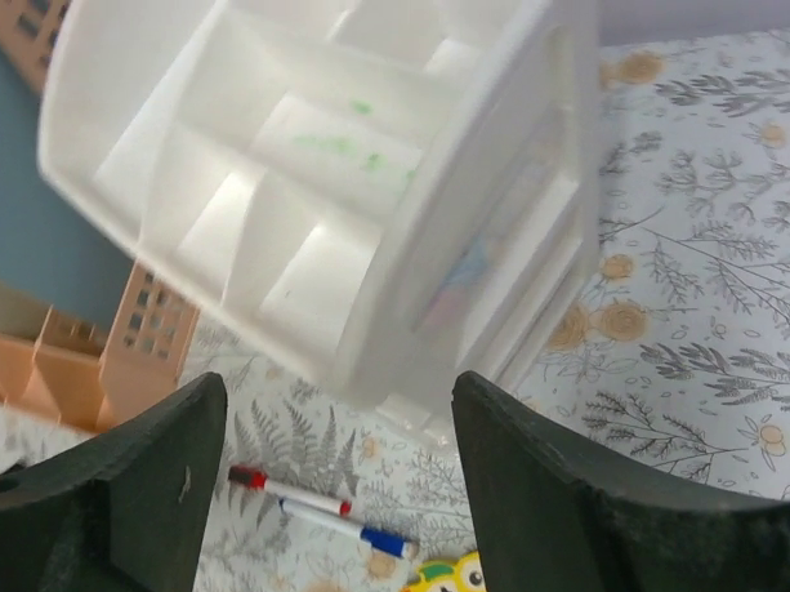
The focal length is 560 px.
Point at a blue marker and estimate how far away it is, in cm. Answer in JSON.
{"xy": [387, 542], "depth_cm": 38.1}
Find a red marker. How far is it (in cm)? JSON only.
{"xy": [246, 476], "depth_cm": 44.0}
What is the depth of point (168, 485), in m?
0.101
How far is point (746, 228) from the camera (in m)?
0.362
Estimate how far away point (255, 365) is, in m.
0.482
